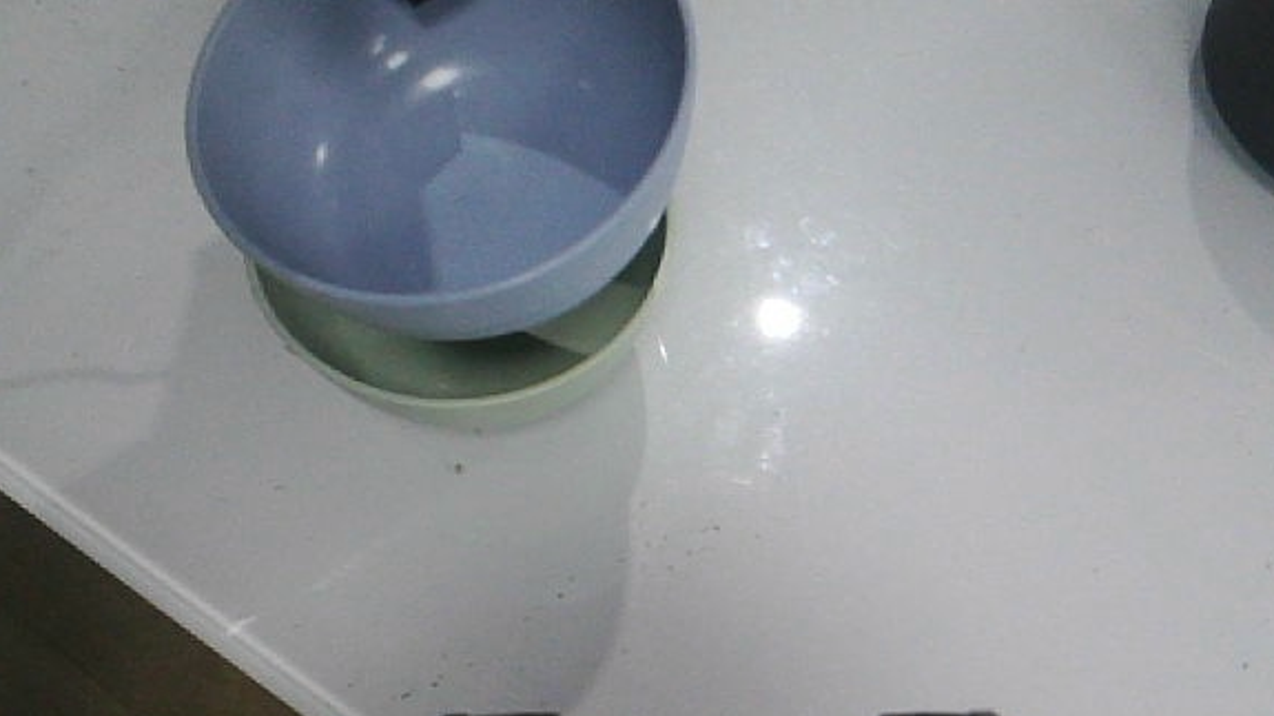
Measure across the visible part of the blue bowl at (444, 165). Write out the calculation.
Real size: about 13.3 cm
Opposite edges: (191, 168), (676, 168)
Size in the image = 676 - 191 = 485 px
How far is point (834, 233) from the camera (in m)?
0.43
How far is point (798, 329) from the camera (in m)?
0.41
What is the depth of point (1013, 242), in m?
0.43
